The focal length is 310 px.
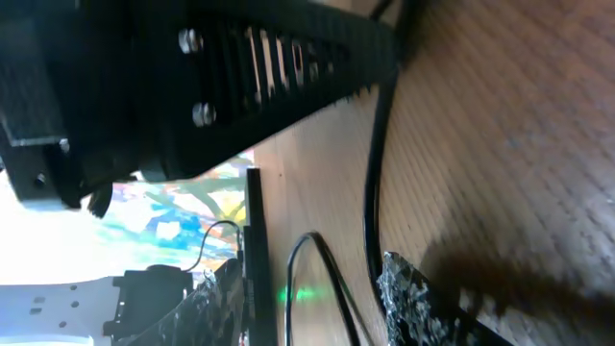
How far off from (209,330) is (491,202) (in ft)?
0.221

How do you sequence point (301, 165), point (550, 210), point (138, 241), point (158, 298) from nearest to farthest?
point (550, 210) → point (301, 165) → point (158, 298) → point (138, 241)

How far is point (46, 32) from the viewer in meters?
0.069

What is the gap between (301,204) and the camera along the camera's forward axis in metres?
0.238

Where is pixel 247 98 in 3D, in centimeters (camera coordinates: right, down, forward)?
(-1.7, -2.2, 9.4)

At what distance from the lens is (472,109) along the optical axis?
7.3cm

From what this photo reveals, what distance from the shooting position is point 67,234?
1111 mm

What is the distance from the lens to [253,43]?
90 mm

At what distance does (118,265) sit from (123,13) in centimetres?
136.2

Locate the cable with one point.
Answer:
(371, 192)

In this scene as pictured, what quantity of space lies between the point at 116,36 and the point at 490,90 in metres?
0.092

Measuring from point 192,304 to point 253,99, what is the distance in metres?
0.058

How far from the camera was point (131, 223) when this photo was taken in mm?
1146

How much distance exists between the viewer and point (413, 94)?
0.096m

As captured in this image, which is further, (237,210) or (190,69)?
(237,210)

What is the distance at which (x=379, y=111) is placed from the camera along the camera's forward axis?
0.379ft

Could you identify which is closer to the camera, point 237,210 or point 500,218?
point 500,218

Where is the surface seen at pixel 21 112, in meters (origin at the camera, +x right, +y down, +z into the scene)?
(-0.066, -0.014, 0.071)
